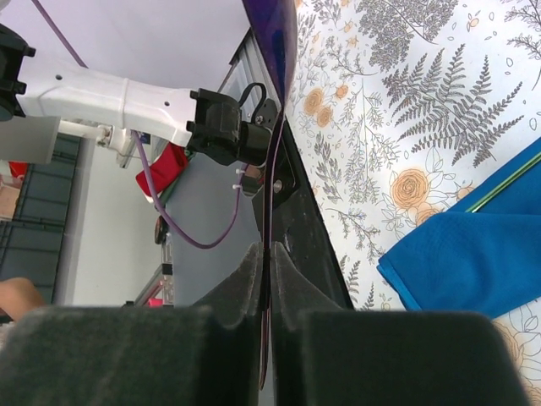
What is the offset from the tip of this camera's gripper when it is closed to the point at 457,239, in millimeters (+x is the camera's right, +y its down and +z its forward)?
(145, 6, 104)

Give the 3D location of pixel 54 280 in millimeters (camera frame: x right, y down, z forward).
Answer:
(-1319, 449, 2004)

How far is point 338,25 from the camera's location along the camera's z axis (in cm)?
46.0

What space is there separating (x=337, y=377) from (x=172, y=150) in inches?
35.20

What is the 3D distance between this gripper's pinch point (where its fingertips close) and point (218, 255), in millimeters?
503

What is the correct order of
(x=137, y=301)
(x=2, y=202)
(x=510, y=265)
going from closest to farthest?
(x=510, y=265), (x=137, y=301), (x=2, y=202)

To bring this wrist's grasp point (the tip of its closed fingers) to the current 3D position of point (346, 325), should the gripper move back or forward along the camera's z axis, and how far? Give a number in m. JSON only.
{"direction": "back", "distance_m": 0.116}

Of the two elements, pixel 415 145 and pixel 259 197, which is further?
pixel 259 197

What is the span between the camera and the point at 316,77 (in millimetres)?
480

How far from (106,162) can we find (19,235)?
86.1cm

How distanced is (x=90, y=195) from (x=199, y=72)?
2.064m

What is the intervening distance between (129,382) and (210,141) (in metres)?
0.437

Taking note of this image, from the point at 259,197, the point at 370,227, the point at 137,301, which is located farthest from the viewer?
the point at 137,301

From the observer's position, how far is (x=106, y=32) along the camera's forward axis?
633mm

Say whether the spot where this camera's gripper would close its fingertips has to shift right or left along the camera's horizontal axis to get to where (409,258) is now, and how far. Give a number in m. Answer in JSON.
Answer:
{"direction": "right", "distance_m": 0.119}

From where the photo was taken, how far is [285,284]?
0.094 m

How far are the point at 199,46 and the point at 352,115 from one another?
0.446 meters

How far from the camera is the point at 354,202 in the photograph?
1.236 feet

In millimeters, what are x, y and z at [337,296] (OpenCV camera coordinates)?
(76, 102, 378)

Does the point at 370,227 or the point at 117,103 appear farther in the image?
the point at 117,103

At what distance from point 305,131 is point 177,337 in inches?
18.17

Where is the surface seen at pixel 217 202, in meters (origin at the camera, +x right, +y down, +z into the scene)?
(-0.109, -0.008, 0.684)

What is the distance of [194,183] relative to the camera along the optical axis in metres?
0.814

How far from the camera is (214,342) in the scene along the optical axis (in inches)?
1.73

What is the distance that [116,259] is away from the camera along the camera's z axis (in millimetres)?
2297

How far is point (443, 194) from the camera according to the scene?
0.293 metres

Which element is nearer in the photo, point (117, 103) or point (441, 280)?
point (441, 280)
